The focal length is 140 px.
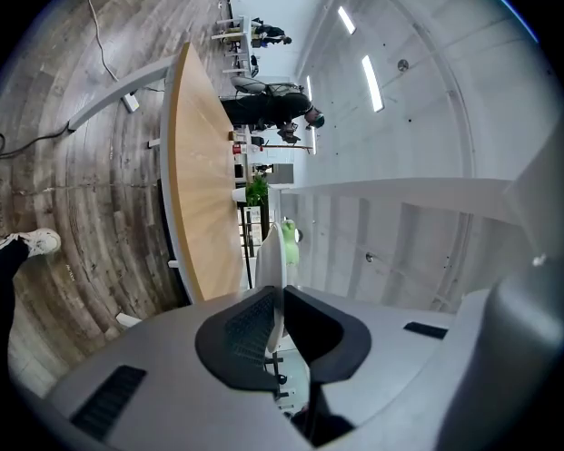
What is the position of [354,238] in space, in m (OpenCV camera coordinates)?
(2.009, 0.360, 3.553)

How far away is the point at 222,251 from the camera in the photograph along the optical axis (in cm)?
61.2

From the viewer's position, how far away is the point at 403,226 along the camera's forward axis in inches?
81.67

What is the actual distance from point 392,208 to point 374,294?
2.039 metres

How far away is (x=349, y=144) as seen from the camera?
3486 mm

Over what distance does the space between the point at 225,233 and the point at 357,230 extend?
11.757 feet

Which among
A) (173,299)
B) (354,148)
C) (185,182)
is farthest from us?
(354,148)

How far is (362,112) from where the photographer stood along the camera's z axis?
2.618 metres

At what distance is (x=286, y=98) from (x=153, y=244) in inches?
71.21

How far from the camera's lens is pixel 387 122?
2.062 meters

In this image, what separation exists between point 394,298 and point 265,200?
3148mm

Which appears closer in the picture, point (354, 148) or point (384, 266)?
point (384, 266)

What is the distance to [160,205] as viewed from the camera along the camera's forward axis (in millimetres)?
973

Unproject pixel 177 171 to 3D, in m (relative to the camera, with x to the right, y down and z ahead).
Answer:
(-0.244, -0.125, 0.261)

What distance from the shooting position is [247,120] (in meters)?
1.245

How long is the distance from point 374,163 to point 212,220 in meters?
3.648

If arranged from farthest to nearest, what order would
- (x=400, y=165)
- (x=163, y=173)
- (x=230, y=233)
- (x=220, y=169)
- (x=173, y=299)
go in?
(x=400, y=165), (x=173, y=299), (x=230, y=233), (x=220, y=169), (x=163, y=173)

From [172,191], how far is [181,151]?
101 millimetres

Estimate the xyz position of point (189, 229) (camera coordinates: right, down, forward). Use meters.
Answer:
(-0.246, 0.011, 0.323)

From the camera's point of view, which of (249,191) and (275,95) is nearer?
(249,191)

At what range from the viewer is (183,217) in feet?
0.960

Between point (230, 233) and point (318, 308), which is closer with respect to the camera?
point (318, 308)

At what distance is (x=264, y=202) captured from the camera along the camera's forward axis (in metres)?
1.180
